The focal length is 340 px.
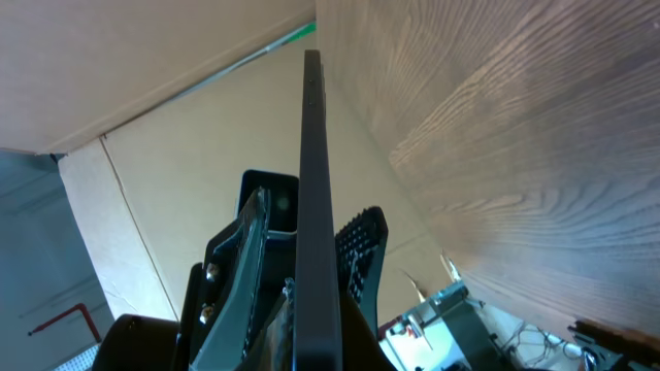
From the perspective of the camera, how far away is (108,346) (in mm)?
201

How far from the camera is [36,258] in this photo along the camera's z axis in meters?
2.698

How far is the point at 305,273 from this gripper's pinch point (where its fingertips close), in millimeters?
26

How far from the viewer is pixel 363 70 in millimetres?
719

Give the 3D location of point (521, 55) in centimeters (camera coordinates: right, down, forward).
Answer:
(18.6, -12.3, 31.8)

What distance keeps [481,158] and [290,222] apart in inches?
14.18

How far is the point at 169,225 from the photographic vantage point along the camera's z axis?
89.2 cm

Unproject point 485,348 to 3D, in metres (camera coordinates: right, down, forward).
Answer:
(1.366, 1.426, 2.873)

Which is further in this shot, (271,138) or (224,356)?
(271,138)

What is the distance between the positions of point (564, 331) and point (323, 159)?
0.601 meters

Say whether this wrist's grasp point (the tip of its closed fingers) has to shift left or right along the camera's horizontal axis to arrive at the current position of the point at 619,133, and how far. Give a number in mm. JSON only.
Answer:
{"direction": "right", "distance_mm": 238}

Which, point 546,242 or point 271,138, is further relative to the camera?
point 271,138

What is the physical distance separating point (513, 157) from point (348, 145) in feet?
1.838

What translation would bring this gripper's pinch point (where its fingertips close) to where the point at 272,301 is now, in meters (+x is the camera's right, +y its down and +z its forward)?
(-0.030, 0.030, 0.091)

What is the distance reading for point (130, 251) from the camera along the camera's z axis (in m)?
0.880

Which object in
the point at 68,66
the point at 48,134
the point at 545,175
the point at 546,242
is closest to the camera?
the point at 545,175

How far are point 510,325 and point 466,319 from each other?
0.427 metres

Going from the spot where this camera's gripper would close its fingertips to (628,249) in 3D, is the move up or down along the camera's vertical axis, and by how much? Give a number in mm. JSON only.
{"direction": "down", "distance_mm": 29}

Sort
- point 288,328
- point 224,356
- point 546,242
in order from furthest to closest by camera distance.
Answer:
point 546,242 > point 224,356 > point 288,328

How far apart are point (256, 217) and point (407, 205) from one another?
0.816 meters

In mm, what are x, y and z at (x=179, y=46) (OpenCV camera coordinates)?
(-334, -311, 755)

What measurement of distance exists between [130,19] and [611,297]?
2.779 feet

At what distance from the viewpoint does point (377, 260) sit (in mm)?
134

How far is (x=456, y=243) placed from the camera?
752 mm

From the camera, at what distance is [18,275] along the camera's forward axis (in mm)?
2674

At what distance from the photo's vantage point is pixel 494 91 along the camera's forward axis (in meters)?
0.379

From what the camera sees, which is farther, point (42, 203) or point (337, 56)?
point (42, 203)
